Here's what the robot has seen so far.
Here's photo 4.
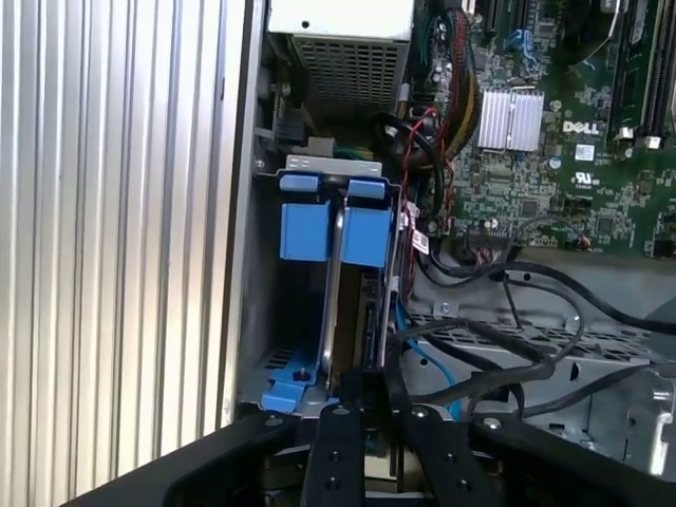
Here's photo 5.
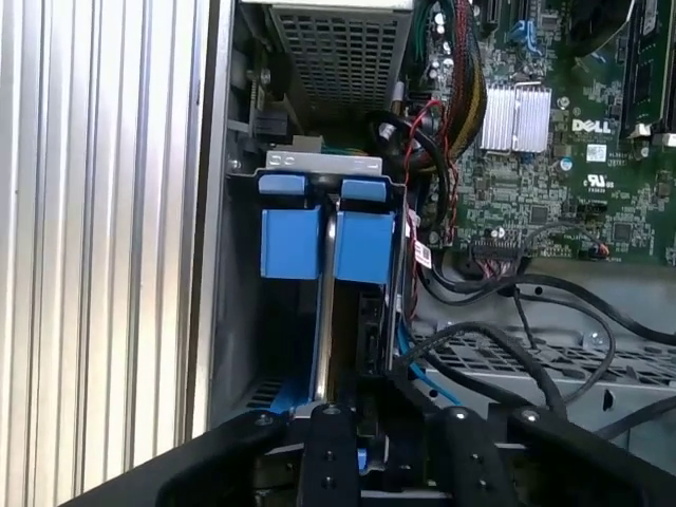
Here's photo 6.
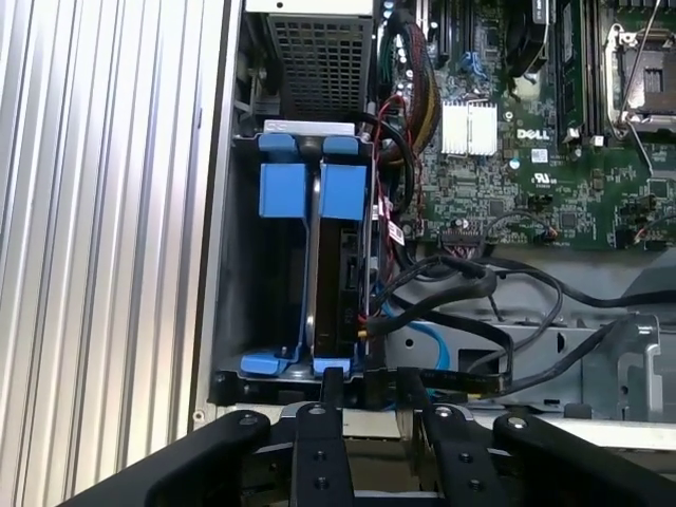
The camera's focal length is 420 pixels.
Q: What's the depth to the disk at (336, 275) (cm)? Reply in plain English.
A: The depth is 19.9 centimeters.
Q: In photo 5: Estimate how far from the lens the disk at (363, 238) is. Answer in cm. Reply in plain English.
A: 15.9 centimeters.
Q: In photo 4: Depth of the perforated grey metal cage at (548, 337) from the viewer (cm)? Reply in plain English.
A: 29.3 centimeters, roughly.
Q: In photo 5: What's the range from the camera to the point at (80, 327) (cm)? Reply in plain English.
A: The point at (80, 327) sits about 31.6 centimeters away.
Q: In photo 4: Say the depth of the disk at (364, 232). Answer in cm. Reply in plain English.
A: Roughly 19.3 centimeters.
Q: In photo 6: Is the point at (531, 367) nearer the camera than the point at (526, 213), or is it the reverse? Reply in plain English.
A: The point at (531, 367) is nearer the lens.
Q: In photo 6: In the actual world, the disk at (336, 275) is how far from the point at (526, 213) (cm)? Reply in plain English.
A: About 19.9 centimeters.
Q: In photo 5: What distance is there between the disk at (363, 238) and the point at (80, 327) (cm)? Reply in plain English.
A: That's roughly 26.6 centimeters.
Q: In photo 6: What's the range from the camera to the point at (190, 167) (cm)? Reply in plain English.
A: 36.2 centimeters from the camera.
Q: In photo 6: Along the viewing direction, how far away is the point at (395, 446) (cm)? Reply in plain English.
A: 17.2 centimeters or so.
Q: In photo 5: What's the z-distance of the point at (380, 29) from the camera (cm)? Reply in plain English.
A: It's roughly 15.9 centimeters from the lens.
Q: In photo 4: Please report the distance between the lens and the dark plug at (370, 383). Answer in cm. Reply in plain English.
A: The camera is 14.5 centimeters from the dark plug at (370, 383).
